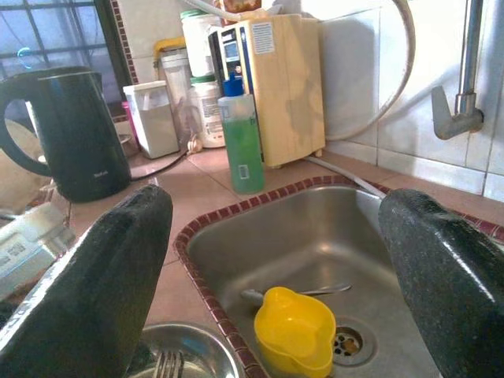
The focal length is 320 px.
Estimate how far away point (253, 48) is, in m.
0.55
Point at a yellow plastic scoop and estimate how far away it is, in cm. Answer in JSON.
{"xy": [298, 330], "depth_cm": 43.8}
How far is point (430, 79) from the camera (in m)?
0.47
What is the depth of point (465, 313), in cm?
6.3
